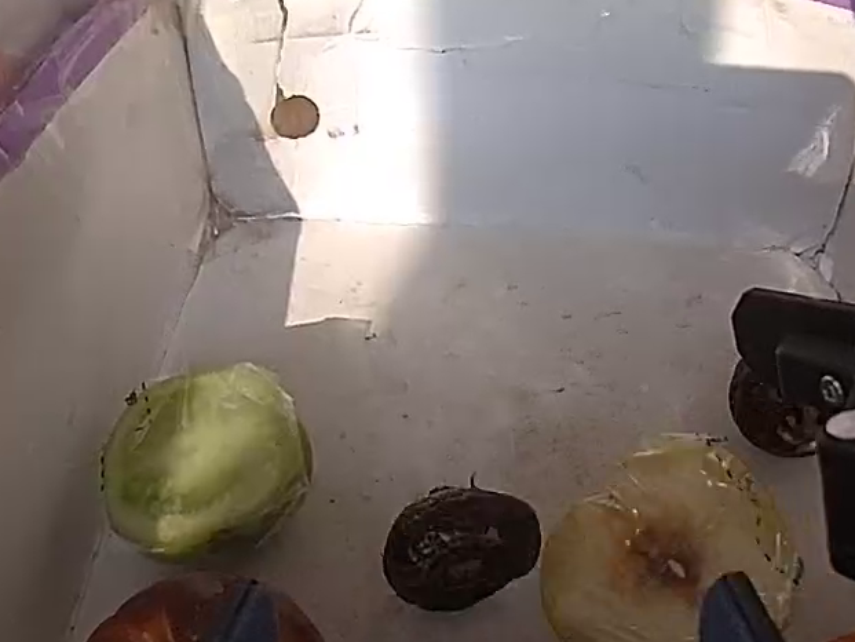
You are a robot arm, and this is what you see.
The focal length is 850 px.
**Scanning the photo from top to bottom, do you reach the small shrivelled dark fruit at column 453, row 549 before the dark wrinkled fruit at column 759, row 412?**
no

**Taking error as where the robot ended minus where it should be, in image x increasing rightward: if it should be at the small shrivelled dark fruit at column 453, row 549 but ended at the dark wrinkled fruit at column 759, row 412, is the error negative or positive?**
positive

**If the image were cropped to keep only x >= width / 2, would the dark wrinkled fruit at column 759, row 412 be cut out?**
no

